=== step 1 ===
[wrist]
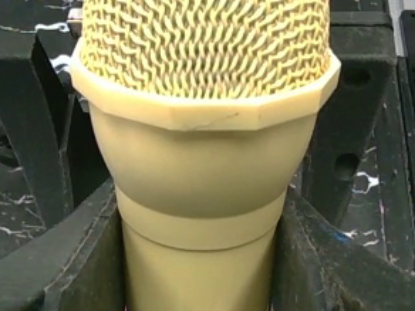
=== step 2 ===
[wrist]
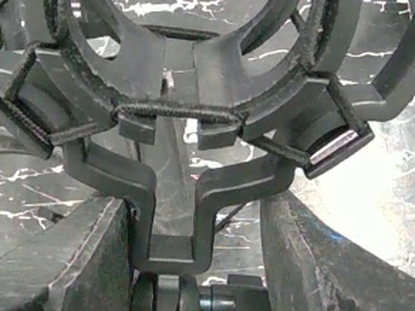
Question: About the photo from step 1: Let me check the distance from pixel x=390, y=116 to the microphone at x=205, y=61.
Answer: 0.557 m.

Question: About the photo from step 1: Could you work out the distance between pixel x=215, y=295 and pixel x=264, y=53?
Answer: 0.054 m.

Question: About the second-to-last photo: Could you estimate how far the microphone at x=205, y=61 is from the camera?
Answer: 0.087 m.

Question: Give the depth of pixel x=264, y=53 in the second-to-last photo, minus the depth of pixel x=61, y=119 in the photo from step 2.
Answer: -0.026 m.

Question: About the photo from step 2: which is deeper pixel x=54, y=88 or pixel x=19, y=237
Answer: Pixel x=19, y=237.

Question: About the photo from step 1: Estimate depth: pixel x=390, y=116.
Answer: 0.606 m.

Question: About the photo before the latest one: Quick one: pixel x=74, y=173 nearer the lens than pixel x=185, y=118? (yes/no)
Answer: No.

